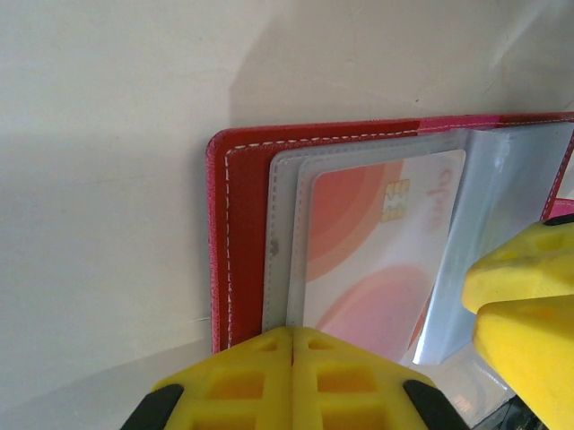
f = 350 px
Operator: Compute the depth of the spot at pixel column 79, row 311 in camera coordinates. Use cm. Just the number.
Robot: 6.9
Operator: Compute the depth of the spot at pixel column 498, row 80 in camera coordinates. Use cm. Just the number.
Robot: 11.2
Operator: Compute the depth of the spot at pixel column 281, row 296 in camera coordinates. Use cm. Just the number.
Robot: 8.7
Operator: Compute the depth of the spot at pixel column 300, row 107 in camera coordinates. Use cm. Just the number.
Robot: 7.8
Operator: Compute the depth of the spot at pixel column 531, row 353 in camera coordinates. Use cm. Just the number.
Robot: 8.4
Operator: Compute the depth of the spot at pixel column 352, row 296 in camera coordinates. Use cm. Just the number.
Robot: 10.1
